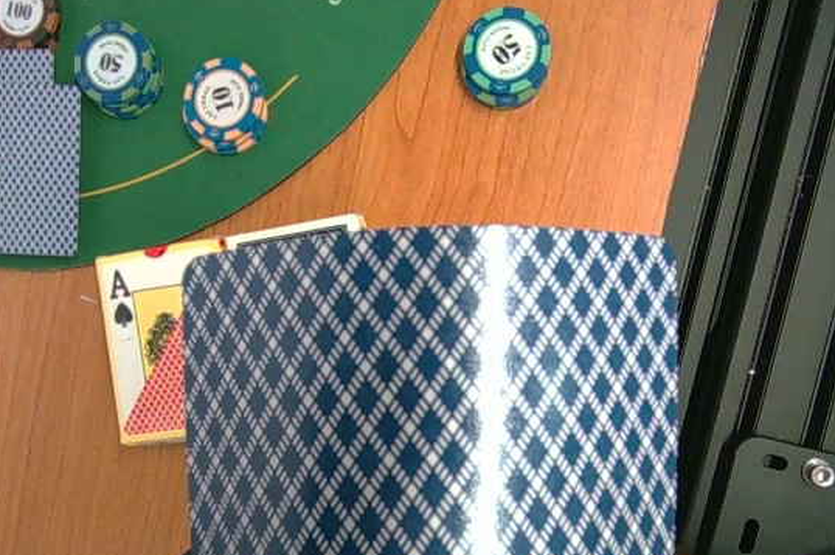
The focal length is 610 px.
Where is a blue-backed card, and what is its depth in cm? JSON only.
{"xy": [433, 467], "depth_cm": 5.9}
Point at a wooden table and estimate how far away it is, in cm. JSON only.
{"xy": [38, 513], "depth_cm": 31.9}
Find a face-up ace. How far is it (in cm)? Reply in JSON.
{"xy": [138, 343], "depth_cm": 28.9}
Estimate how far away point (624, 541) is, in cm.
6.7
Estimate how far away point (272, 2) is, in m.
0.298
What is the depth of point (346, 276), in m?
0.061
